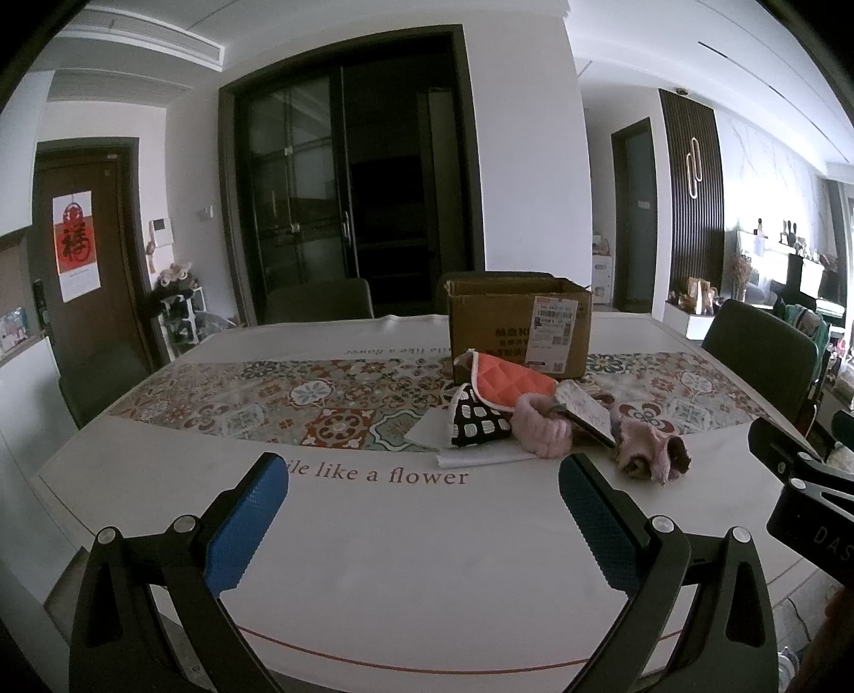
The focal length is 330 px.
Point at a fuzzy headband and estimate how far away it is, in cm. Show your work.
Pixel: (539, 432)
Edges: (536, 456), (548, 395)
Apparent size = sqrt((548 - 536)**2 + (456 - 395)**2) = 62 px
Physical size ~ 7.4 cm
Depth = focal length * physical size / apparent size = 330 * 7.4 / 62 = 39.4 cm
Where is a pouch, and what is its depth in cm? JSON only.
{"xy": [475, 427], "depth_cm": 39.0}
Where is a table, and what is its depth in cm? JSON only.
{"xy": [374, 576], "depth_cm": 24.6}
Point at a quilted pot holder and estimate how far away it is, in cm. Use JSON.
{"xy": [507, 385], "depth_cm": 45.4}
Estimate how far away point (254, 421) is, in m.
0.49
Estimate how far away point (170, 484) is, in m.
0.34
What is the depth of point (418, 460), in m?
0.39
